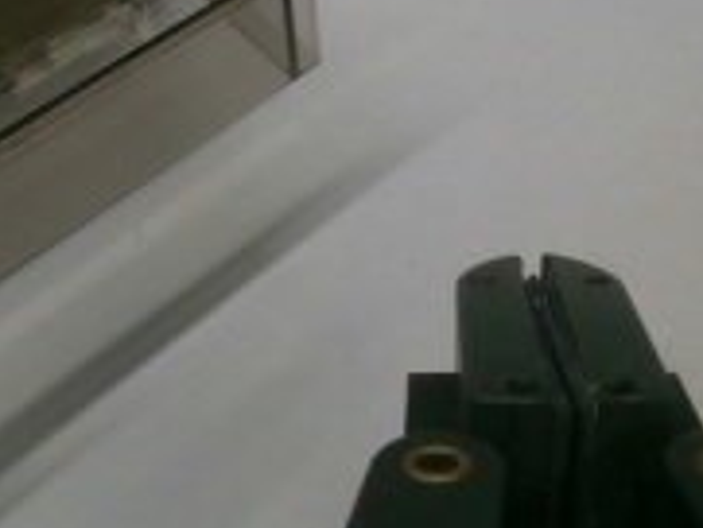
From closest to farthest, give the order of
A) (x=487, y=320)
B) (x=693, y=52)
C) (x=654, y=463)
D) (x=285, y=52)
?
(x=654, y=463) < (x=487, y=320) < (x=285, y=52) < (x=693, y=52)

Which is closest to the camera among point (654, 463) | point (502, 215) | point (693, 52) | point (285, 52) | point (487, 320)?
point (654, 463)

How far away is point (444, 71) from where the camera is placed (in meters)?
0.215

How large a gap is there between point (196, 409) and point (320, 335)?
0.096ft

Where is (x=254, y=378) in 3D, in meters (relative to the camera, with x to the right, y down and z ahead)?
(-0.020, 0.024, 0.178)

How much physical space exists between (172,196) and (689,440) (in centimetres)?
15.1

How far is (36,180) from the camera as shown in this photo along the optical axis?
14.0 cm

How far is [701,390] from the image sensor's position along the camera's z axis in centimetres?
16.9

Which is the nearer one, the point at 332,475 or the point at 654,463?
the point at 654,463

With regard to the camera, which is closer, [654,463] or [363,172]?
[654,463]

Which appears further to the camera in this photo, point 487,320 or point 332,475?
point 332,475

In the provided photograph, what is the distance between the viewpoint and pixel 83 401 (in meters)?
0.178

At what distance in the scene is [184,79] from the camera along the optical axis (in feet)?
0.483

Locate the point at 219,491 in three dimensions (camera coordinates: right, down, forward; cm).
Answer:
(-2.5, 4.4, 16.7)

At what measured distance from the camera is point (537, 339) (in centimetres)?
9.0

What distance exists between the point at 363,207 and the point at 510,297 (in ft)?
0.326

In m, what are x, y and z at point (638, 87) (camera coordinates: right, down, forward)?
(0.073, -0.045, 0.209)

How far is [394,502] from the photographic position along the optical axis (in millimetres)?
68

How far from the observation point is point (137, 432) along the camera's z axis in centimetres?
17.4

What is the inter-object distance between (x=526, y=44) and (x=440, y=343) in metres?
0.088

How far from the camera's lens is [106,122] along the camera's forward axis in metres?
0.141

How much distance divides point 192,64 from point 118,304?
6.4cm
